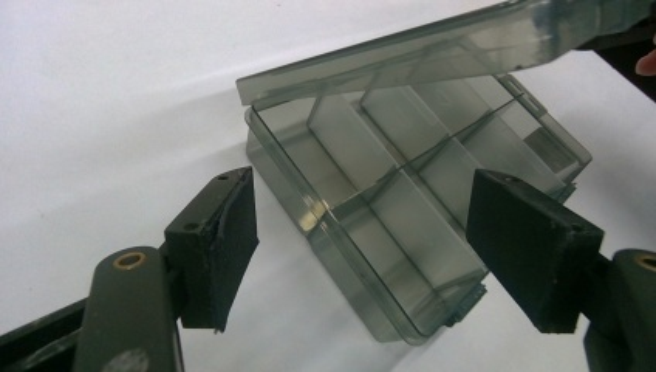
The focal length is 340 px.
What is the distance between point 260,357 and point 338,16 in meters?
0.266

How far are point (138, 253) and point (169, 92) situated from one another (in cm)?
15.8

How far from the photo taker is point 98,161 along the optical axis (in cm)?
16.6

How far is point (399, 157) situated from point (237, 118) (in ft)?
0.360

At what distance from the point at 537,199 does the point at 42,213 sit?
0.190 metres

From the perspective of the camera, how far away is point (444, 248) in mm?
168

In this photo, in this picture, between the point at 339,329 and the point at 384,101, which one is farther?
the point at 384,101

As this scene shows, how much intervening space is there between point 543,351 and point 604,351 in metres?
0.161

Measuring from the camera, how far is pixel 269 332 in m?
0.153

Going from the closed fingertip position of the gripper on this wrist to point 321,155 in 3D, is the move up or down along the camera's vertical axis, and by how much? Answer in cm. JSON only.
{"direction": "up", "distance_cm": 2.1}

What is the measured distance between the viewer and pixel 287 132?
0.686ft

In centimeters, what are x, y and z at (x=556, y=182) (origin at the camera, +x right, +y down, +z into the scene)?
(14.1, -0.3, 20.6)

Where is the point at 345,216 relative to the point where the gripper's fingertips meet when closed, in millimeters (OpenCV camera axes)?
(0, 15, 81)

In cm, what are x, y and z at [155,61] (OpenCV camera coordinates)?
(-10.7, -7.7, 20.7)

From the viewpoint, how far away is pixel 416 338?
0.131 meters

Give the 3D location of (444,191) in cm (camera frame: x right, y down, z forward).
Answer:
(7.5, 0.3, 21.5)

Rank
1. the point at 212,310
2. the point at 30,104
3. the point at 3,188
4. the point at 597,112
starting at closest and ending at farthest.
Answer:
1. the point at 212,310
2. the point at 3,188
3. the point at 30,104
4. the point at 597,112

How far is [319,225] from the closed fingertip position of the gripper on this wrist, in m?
0.052

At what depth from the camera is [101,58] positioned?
0.195 m

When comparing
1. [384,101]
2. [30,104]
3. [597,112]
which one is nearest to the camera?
[30,104]

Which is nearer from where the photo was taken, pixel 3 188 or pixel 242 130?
pixel 3 188

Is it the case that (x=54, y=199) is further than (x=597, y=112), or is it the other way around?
(x=597, y=112)

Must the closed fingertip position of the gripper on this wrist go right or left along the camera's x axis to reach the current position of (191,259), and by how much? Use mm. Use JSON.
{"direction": "left", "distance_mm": 37}

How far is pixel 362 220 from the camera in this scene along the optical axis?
196mm

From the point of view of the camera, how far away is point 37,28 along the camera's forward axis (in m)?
0.192

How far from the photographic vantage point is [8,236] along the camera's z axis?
0.140 m

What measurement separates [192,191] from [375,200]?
0.100 metres
